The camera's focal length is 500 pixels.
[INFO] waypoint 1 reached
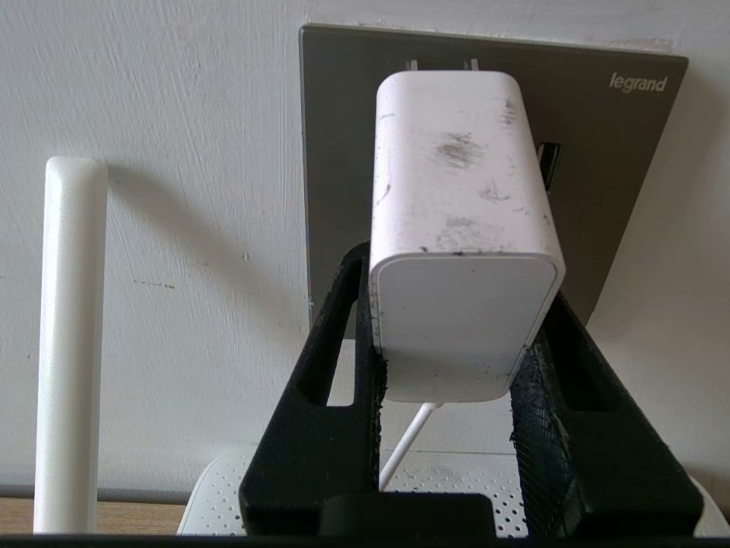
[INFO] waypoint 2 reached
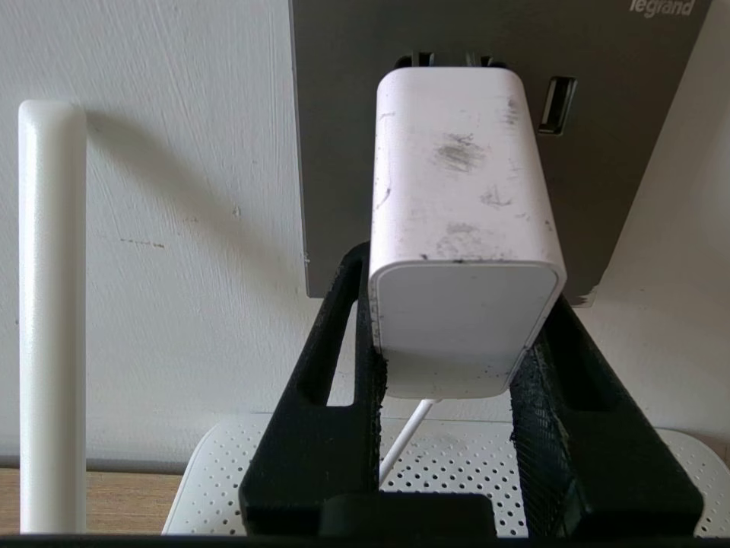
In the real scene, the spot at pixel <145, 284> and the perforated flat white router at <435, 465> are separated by 13.0 cm, point to point.
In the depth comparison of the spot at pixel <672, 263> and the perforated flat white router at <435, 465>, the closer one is the spot at pixel <672, 263>.
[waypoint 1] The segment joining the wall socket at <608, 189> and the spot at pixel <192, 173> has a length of 11.1 cm.
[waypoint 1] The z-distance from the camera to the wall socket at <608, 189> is 12.4 cm.
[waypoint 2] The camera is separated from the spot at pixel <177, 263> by 15.9 cm.
